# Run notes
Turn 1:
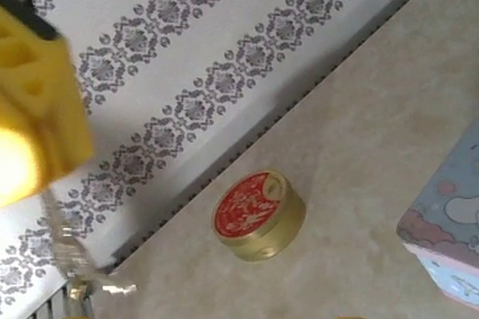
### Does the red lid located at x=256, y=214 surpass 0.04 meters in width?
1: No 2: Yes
2

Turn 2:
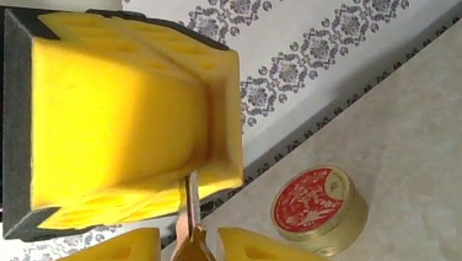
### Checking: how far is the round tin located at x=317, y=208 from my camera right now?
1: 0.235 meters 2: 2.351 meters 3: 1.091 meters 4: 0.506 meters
4

